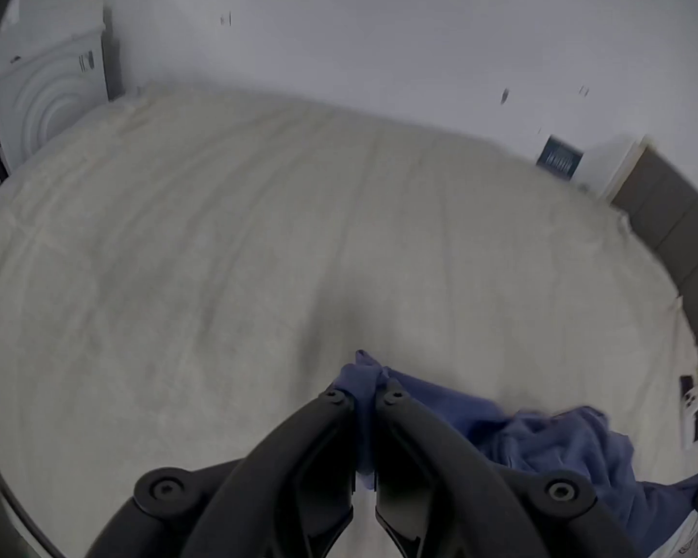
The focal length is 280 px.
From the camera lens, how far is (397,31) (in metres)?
0.581

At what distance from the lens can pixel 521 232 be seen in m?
0.452

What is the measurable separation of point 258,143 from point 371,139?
26.2 cm

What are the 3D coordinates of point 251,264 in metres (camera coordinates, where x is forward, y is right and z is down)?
(0.310, -0.115, -0.016)

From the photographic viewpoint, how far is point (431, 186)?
0.492 m

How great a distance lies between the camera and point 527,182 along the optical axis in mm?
620

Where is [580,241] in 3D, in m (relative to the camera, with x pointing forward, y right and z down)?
(0.477, 0.526, -0.076)

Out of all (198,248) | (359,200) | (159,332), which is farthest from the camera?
(359,200)

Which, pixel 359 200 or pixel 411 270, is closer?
pixel 411 270

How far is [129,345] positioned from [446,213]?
1.597 feet

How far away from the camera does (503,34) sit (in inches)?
19.81

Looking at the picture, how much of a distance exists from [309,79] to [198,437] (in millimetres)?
964

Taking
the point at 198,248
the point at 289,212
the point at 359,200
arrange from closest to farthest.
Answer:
the point at 198,248
the point at 289,212
the point at 359,200

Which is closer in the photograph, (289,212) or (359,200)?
(289,212)

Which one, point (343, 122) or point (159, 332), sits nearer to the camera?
point (159, 332)

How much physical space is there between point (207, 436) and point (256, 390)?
0.064 m

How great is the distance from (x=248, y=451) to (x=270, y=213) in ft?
0.961

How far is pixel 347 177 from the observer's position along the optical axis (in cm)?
45.8

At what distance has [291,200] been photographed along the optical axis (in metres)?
0.392

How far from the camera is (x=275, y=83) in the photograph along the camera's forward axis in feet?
2.504

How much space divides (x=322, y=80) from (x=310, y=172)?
0.543m

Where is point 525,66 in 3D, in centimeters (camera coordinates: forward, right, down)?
(55.5, 54.3, -65.4)

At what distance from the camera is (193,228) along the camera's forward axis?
0.328 metres
